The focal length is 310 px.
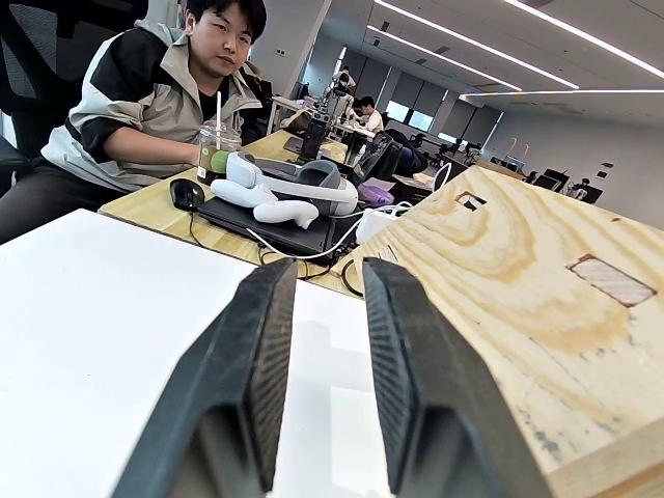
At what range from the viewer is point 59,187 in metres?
0.80

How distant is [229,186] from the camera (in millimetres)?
646

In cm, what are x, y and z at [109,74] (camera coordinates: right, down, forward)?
(-58.5, -48.4, 83.2)

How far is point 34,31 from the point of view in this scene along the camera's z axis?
2.805ft

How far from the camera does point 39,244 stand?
1.298ft

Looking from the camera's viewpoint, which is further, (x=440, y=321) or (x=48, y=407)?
(x=48, y=407)

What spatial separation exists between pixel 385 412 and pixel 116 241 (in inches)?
19.98

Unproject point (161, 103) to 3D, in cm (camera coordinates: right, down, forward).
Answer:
(-47.6, -43.3, 89.2)

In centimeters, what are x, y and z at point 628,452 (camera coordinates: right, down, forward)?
(9.7, 6.4, 10.1)

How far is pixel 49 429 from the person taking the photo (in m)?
0.23

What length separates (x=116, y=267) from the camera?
41.1 centimetres

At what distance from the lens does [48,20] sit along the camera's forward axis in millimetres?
860

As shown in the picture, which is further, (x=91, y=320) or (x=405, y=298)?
(x=91, y=320)

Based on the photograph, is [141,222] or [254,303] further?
[141,222]

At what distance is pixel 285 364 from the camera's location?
77 millimetres

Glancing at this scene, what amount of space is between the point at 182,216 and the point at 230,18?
575mm

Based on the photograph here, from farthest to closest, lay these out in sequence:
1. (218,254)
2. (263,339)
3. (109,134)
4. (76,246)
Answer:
(109,134), (218,254), (76,246), (263,339)

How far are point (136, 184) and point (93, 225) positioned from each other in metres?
0.50

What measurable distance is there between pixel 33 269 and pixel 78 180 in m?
0.61

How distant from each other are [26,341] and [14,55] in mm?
1061

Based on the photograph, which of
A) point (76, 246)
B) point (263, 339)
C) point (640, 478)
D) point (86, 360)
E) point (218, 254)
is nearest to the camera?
point (263, 339)

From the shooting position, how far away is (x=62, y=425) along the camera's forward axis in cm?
23.8

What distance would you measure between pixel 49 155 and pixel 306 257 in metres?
0.81
